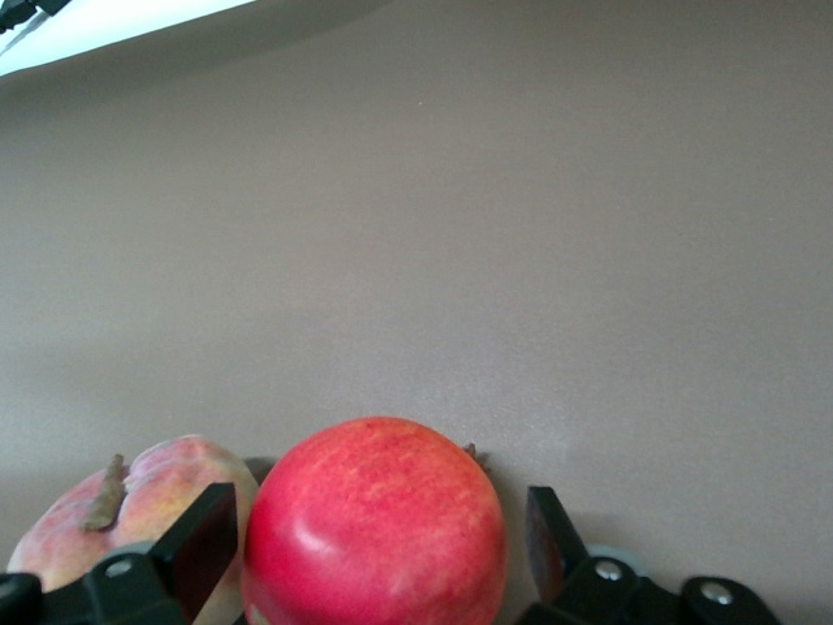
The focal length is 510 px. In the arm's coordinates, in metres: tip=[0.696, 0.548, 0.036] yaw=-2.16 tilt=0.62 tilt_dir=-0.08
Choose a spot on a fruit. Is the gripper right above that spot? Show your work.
Fruit: at (375, 522)
Spot straight below the gripper: (386, 497)
Error right in the picture ~ 0.013 m (measured parallel to the ground, though from here the point appears left of the landing spot)
Error up in the picture ~ -0.008 m
Picture right, in the arm's axes = (cos(yaw), sin(yaw)) = (cos(-2.16), sin(-2.16)) = (-0.556, -0.831)
Picture up, in the arm's axes = (-sin(yaw), cos(yaw)) = (0.831, -0.556)
Move = error right * picture right + error up * picture up = 0.013 * (-0.556, -0.831) + (-0.008) * (0.831, -0.556) = (-0.014, -0.006) m
Goal = tip + move = (0.696, 0.548) + (-0.014, -0.006) = (0.682, 0.542) m
Length of the move = sqrt((-0.014)**2 + (-0.006)**2) = 0.015 m
Lined up (within 0.02 m)? 0.015 < 0.02, so yes
